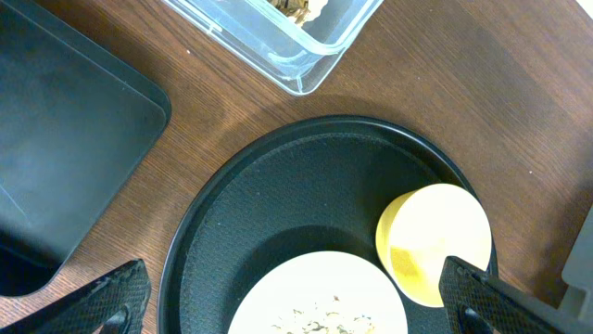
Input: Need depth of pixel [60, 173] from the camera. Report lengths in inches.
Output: 10.0
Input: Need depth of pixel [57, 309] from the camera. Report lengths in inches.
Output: 2.5
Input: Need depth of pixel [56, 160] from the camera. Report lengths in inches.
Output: 10.0
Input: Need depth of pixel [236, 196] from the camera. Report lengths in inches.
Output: 11.5
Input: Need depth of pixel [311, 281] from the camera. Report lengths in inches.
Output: 11.8
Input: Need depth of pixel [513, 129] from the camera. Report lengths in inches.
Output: 15.4
